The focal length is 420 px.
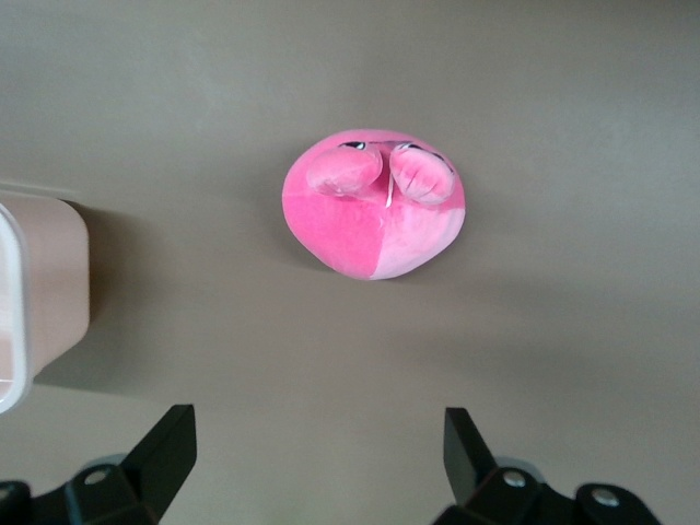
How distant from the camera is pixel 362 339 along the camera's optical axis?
542 millimetres

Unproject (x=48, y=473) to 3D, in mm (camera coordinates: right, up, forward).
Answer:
(-442, -304, 610)

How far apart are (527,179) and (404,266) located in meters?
0.201

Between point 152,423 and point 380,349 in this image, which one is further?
point 152,423

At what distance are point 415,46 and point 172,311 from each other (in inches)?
17.18

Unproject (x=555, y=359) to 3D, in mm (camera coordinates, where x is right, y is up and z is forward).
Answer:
(257, -121, 534)

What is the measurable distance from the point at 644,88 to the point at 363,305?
1.318ft

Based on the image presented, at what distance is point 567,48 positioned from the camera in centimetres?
45.9

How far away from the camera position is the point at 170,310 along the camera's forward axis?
54.8cm

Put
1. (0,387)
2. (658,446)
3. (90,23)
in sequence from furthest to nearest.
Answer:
1. (658,446)
2. (90,23)
3. (0,387)

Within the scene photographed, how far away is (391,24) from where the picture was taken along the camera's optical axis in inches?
18.25

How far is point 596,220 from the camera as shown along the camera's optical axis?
1.627 feet

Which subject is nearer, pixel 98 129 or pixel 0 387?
pixel 0 387

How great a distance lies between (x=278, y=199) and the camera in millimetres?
510

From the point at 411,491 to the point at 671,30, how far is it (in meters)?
0.638

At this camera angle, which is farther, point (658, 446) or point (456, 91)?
point (658, 446)

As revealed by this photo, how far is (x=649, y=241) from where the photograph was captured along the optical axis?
1.633 feet

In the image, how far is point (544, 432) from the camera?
1.823 ft

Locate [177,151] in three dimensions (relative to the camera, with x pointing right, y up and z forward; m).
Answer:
(-0.210, 0.135, 0.504)

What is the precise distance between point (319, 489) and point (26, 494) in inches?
21.31

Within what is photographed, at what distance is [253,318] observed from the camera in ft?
1.786

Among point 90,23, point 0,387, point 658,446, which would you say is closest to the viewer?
point 0,387

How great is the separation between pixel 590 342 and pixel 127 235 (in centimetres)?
59.7
